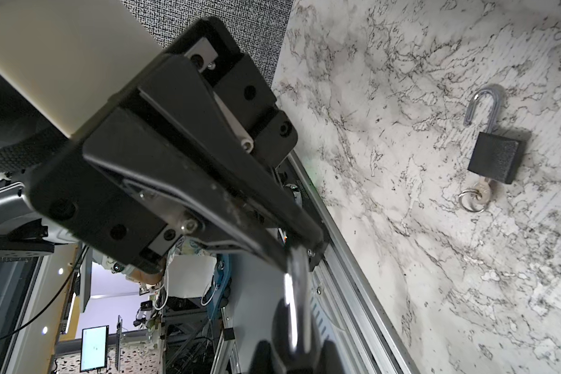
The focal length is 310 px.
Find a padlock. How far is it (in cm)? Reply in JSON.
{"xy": [497, 152], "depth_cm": 21.3}
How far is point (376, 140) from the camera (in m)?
0.34
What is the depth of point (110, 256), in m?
0.13
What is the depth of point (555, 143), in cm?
19.3
